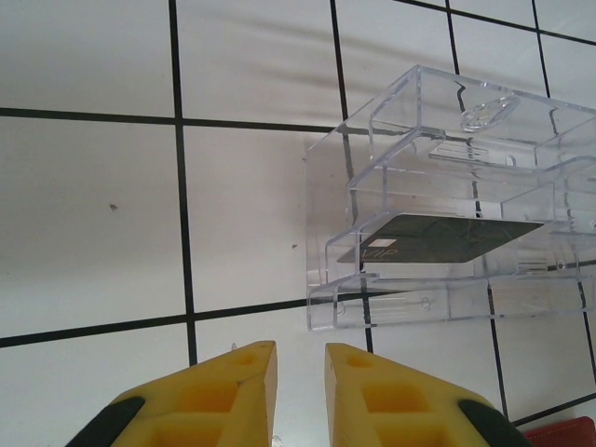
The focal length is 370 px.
**If someone wants the gripper to touch the red wallet, which way, right or left, should they move it in the camera's view?**
right

**Which is horizontally closer to the image's left edge, the dark credit card at (447,240) or the red wallet?**
the dark credit card

**Moving straight at a fixed speed, which of the red wallet or the dark credit card at (447,240) would take the camera fewer seconds to touch?**
the dark credit card

**Suppose a camera move to centre the dark credit card at (447,240) is too large. Which side of centre will the dark credit card at (447,240) end up on, left or right?**
left

**If a level laser beam moves downward across the image from its top, which of the dark credit card at (447,240) or the red wallet does it cross first?**
the dark credit card

